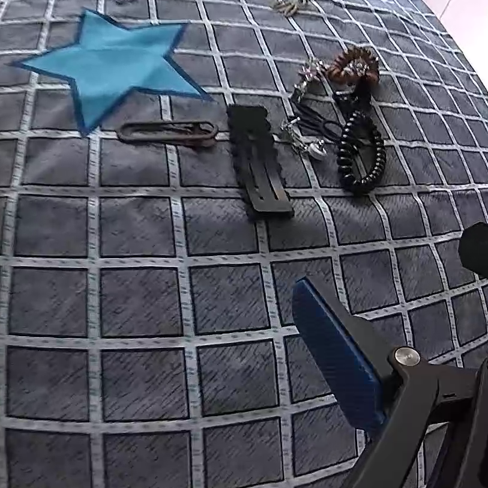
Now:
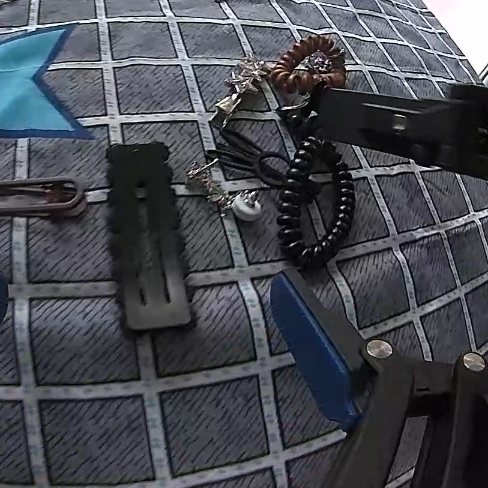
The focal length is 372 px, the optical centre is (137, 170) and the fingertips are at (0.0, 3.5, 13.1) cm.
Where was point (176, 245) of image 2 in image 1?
[277, 168]
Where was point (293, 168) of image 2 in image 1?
[345, 133]
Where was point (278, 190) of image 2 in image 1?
[336, 144]
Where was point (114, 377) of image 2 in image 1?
[241, 249]
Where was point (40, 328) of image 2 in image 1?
[191, 215]
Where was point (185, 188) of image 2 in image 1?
[277, 137]
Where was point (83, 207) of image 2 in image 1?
[214, 142]
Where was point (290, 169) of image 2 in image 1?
[343, 133]
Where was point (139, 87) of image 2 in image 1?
[240, 71]
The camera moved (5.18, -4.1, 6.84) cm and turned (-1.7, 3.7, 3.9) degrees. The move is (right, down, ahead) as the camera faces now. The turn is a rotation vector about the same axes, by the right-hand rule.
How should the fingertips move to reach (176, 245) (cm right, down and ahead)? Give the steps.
Same point in image 1: (277, 168)
Lens distortion: small
Without the rotation = (277, 168) rotated by (1.7, -3.7, -3.9) degrees = (250, 149)
Parallax in y = 149 - 245 = -96 px
Pixels from centre = 149 - 170 = -21 px
Depth = (focal length × move down - pixels from centre × move ahead) / parallax = (372 × (-4.1) - (-21) × 6.84) / (-96) = (-1525.2 - (-143.64)) / (-96) = -1381.56 / (-96) = 14.4 cm
Right of the camera = (x - centre x) × depth / focal length = (176 - 137) × 14.4 / 372 = 1.5 cm
Down from the camera = (y - centre y) × depth / focal length = (245 - 170) × 14.4 / 372 = 2.9 cm
Offset = (right, down, depth) - fingertips = (1.5, 2.9, 14.4) - (0.0, 3.5, 13.1) = (1.5, -0.6, 1.3) cm
Would the fingertips close on that exact spot? no
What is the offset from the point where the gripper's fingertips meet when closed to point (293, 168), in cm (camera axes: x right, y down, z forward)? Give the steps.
Same point in image 1: (345, 133)
Lens distortion: too large to triangulate
Depth by eye ≈ 14.9 cm
Right of the camera ≈ 6.7 cm
Down from the camera ≈ -0.1 cm
Offset = (right, down, depth) - fingertips = (6.7, -0.1, 14.9) - (0.0, 3.5, 13.1) = (6.7, -3.6, 1.8) cm
Would the fingertips close on that exact spot? no
